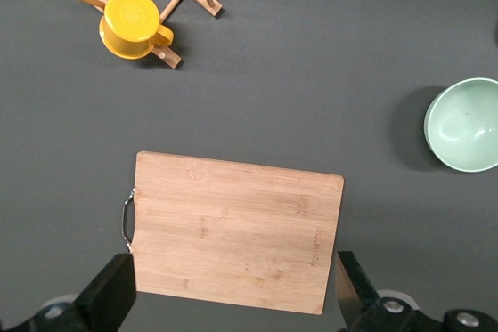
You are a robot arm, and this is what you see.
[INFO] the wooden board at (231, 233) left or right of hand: left
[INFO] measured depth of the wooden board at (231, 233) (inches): 22.2
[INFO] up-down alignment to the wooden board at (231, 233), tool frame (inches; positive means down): 4.7
